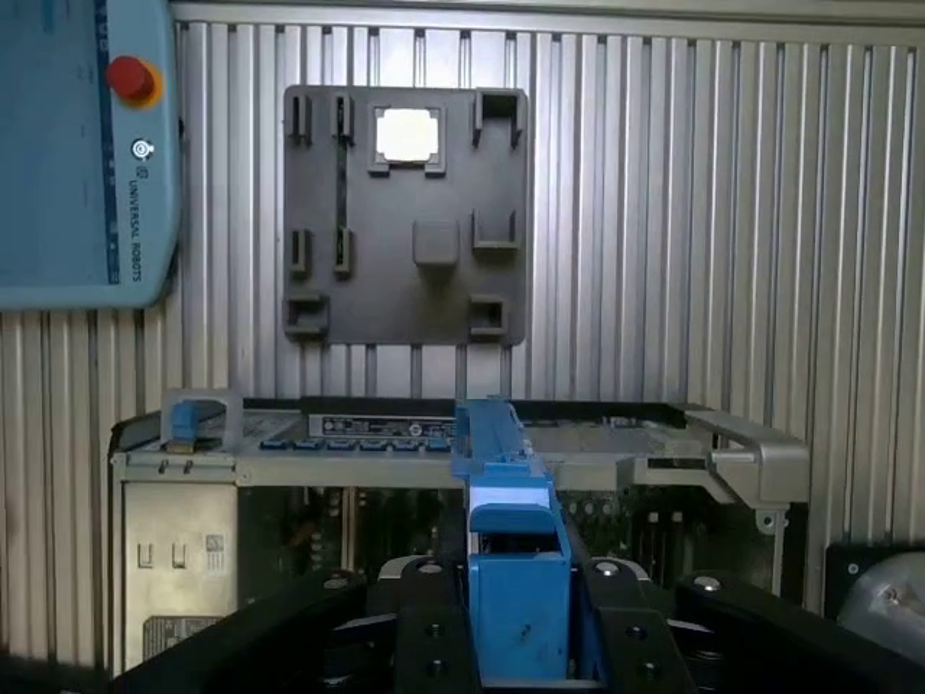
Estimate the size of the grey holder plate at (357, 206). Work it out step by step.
Actual size ≈ 21.4 cm
Edges: (404, 342), (407, 89)
Size in pixels = sqrt((407 - 404)^2 + (342 - 89)^2) = 253 px
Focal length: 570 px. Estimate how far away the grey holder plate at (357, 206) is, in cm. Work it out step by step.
Distance from the camera = focal length * actual size / size in pixels = 570 * 21.4 / 253 = 48.2 cm
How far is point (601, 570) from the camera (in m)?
0.108
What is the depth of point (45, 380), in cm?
49.4
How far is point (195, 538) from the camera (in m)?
0.332
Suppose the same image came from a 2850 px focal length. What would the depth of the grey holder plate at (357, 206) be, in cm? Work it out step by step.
Distance from the camera = focal length * actual size / size in pixels = 2850 * 21.4 / 253 = 241.1 cm
